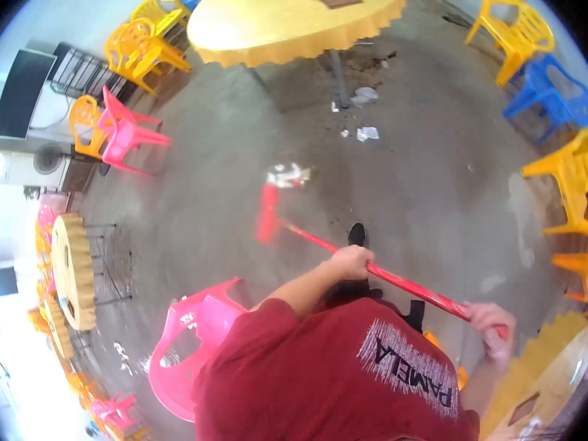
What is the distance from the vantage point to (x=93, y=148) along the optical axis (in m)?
1.45

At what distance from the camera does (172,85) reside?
5.122 feet

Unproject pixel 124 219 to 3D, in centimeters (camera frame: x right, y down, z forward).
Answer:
(-166.4, -2.8, 177.2)

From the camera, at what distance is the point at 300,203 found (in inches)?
53.06

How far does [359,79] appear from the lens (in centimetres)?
116.9

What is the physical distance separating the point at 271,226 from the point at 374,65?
4.218 feet

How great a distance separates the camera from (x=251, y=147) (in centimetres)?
142.8

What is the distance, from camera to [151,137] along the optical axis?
4.740 ft

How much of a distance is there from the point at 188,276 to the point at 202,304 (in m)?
0.67

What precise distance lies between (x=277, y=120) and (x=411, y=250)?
115.1 centimetres

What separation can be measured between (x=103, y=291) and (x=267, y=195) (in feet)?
7.68

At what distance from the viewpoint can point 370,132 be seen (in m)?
1.18

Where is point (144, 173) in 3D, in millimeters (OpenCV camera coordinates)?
(-1327, -434, 1663)

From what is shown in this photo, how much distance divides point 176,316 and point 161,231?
1.02 metres

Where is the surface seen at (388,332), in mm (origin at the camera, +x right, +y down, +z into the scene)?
(123, 143, 246)

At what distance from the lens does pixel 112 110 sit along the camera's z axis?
37.35 inches

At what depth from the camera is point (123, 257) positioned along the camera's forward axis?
5.806 feet

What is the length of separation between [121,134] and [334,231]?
1.65 metres
